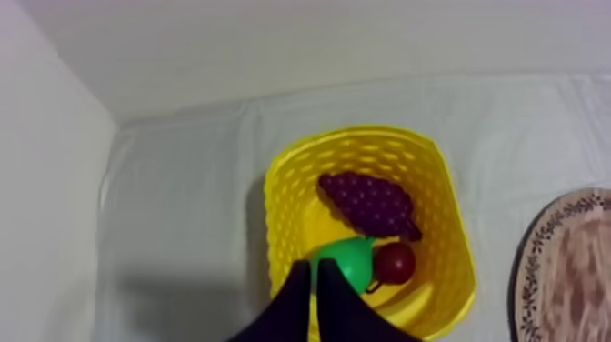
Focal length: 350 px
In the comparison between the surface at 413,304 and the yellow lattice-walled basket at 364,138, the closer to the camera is the surface at 413,304.
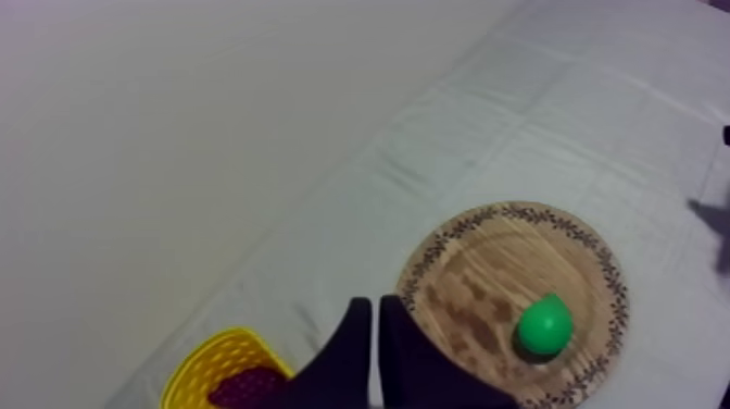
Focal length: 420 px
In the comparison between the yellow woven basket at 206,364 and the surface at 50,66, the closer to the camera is the surface at 50,66.
